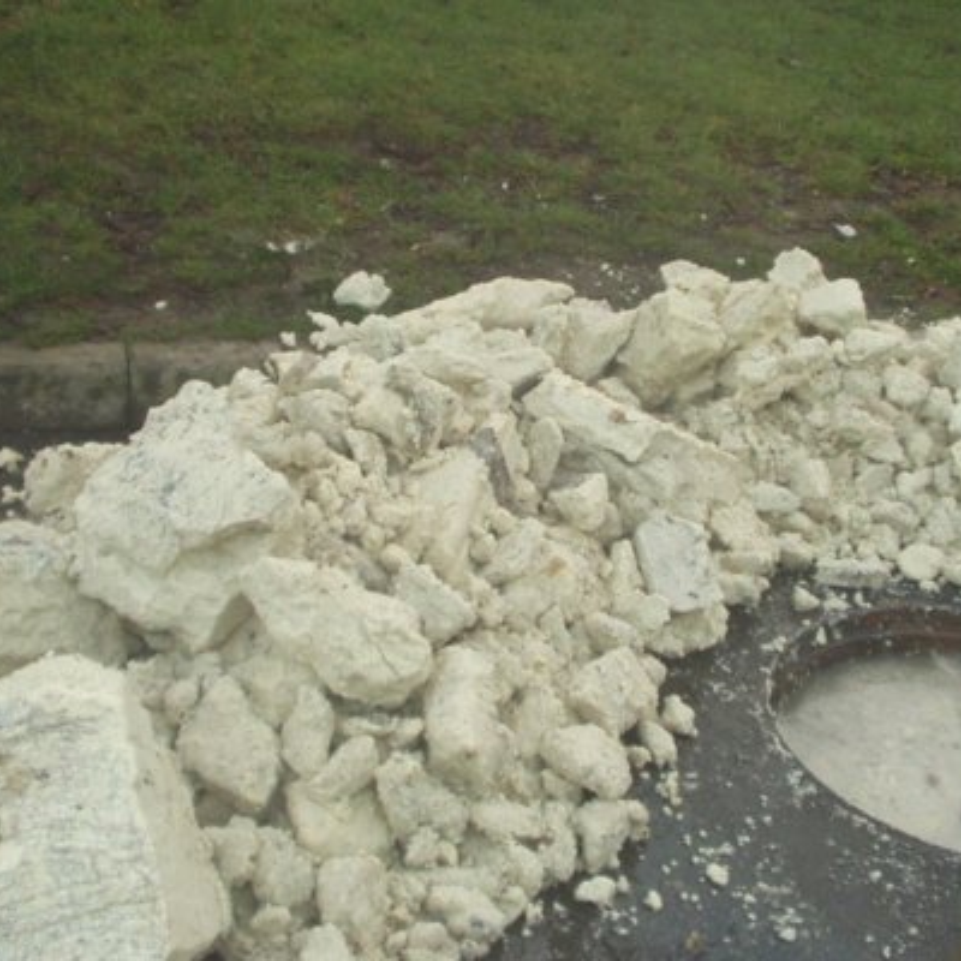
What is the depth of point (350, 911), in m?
3.465
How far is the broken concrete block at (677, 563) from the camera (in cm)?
457.4
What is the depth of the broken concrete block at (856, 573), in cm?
486.7
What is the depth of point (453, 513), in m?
4.266
